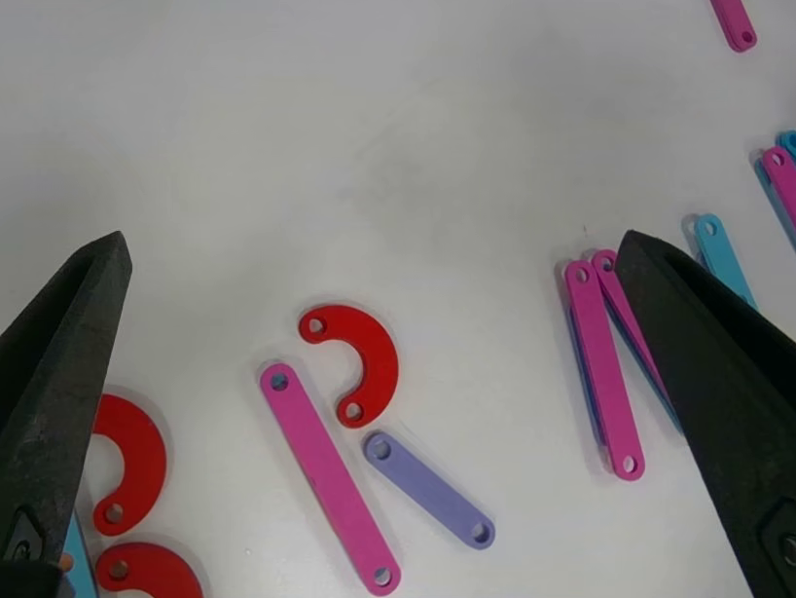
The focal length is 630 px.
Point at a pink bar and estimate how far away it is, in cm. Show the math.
Pixel: (349, 517)
Edges: (269, 367), (389, 592)
Size in the image = sqrt((389 - 269)^2 + (592 - 367)^2) = 255 px
Real size ≈ 13.2 cm
Depth = focal length * real size / size in the image = 630 * 13.2 / 255 = 32.6 cm
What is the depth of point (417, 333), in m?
0.36
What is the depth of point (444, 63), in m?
0.41
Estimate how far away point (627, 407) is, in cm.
36.4
